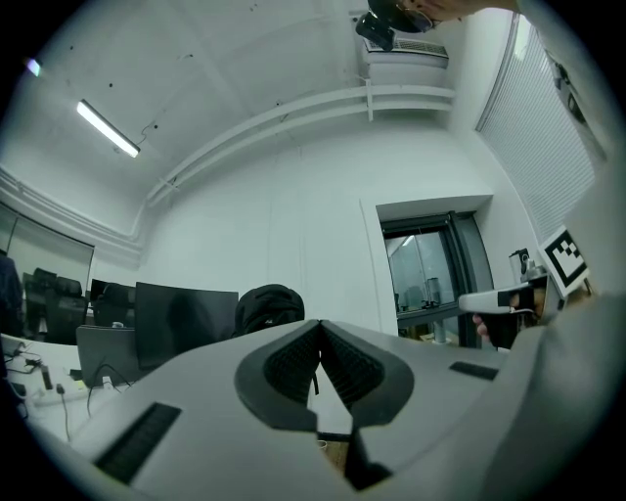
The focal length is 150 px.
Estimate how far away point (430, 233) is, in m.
1.156
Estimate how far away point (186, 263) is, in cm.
144.7
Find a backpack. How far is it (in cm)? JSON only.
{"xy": [265, 306], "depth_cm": 54.4}
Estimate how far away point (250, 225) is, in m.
1.298
